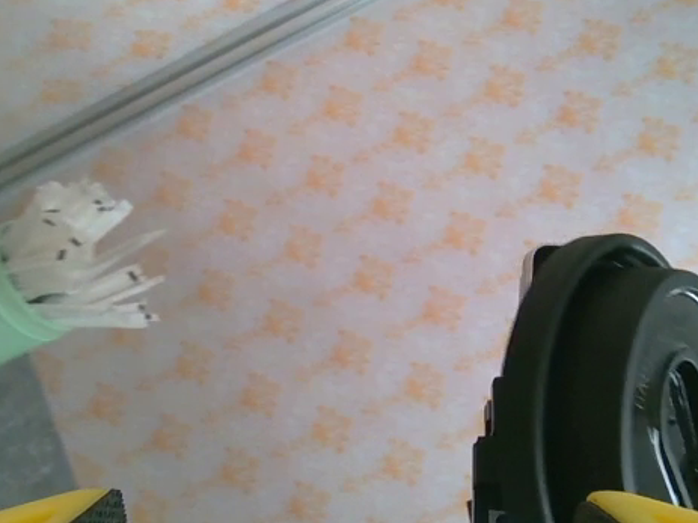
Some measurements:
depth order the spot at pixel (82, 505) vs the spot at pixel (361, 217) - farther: the spot at pixel (361, 217)
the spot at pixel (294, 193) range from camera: 75.1 cm
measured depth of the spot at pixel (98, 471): 71.8 cm
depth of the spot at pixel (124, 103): 76.8 cm
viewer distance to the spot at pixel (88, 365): 74.5 cm
